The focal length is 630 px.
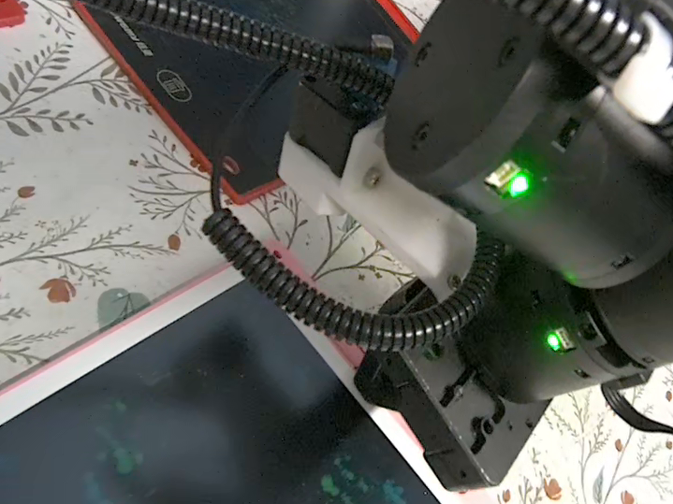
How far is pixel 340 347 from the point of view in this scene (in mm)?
321

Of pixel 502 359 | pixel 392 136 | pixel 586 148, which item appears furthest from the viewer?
pixel 502 359

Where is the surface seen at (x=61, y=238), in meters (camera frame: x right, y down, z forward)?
(-0.113, -0.005, 0.303)

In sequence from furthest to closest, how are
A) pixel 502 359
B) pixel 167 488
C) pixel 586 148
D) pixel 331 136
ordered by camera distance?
1. pixel 167 488
2. pixel 331 136
3. pixel 502 359
4. pixel 586 148

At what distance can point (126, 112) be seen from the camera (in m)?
0.351

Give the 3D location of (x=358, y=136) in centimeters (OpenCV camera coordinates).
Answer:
(0.9, -3.7, 22.1)

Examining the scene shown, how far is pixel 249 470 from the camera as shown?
27.7 cm

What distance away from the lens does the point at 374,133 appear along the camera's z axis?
0.718ft

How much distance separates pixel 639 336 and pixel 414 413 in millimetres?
81

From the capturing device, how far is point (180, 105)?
14.35 inches

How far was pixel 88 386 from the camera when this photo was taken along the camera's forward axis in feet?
0.895

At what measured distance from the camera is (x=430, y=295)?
0.221 metres

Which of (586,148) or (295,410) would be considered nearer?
(586,148)

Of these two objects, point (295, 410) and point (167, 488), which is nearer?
point (167, 488)

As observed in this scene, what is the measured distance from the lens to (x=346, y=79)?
0.203 metres

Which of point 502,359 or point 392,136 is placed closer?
point 392,136

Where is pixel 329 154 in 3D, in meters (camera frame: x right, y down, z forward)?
(-0.001, -0.032, 0.231)

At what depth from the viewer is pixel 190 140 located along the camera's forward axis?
35.4 cm

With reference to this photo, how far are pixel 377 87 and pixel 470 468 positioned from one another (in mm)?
121

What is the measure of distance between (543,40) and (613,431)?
0.327 m

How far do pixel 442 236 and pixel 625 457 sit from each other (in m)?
0.238

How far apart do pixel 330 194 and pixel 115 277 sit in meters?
0.118

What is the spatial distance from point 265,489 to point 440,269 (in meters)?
0.125
